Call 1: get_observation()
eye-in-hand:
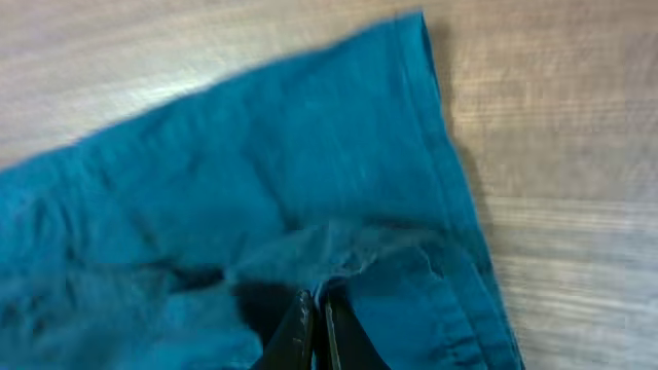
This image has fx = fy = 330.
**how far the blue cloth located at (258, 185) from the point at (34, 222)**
19.0 cm

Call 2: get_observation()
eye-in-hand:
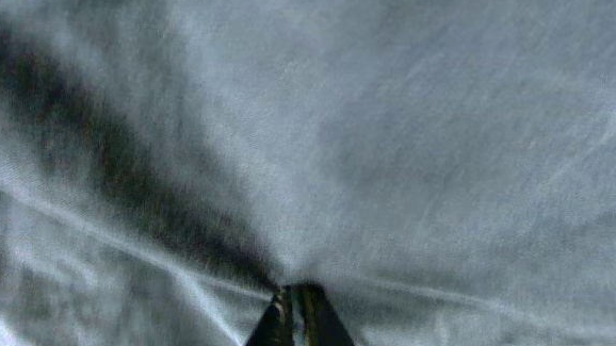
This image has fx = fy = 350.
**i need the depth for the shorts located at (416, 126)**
7.2 cm

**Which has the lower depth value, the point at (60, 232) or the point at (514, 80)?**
the point at (514, 80)

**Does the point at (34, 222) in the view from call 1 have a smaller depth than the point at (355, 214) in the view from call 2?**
no

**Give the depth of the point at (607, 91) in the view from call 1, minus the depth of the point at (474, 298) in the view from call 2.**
4.4 cm

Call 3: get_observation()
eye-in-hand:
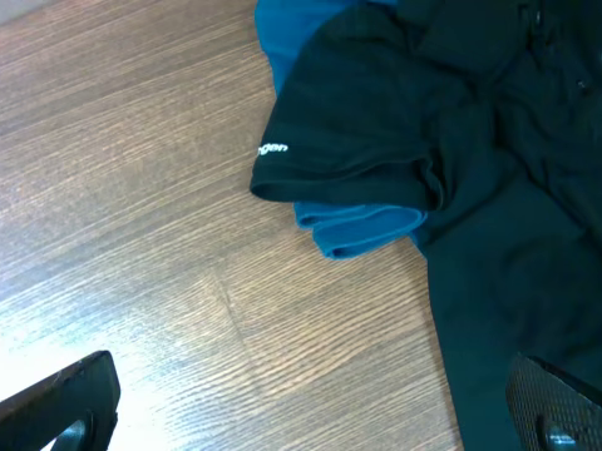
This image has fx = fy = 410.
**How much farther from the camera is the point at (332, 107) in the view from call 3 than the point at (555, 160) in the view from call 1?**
16.1 cm

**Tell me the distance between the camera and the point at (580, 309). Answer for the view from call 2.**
8.1 cm

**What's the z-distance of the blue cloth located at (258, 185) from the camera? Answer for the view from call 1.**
17.7 cm

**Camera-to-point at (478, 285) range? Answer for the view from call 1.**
14.1 cm

